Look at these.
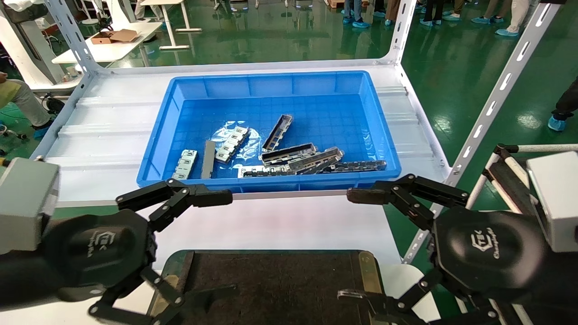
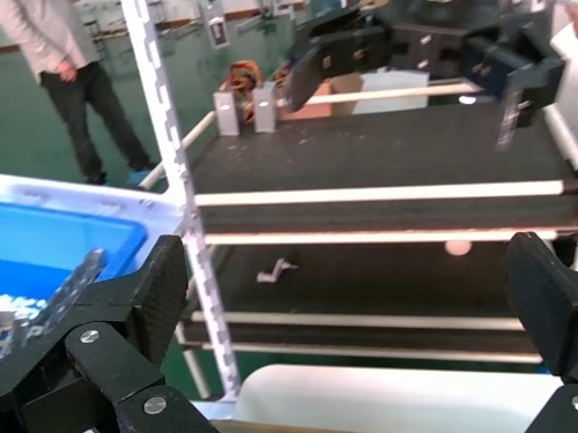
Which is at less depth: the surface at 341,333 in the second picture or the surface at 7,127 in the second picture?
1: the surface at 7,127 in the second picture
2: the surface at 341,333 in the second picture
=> 2
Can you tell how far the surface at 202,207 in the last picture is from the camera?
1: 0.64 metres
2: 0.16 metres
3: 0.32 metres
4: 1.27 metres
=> 4
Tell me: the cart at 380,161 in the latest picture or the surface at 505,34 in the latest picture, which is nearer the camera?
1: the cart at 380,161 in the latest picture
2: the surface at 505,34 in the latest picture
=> 2
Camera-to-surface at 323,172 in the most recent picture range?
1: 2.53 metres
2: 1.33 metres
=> 2
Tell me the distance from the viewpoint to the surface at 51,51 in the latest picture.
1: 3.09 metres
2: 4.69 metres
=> 1
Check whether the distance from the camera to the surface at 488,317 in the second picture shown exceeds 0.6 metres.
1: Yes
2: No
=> 1
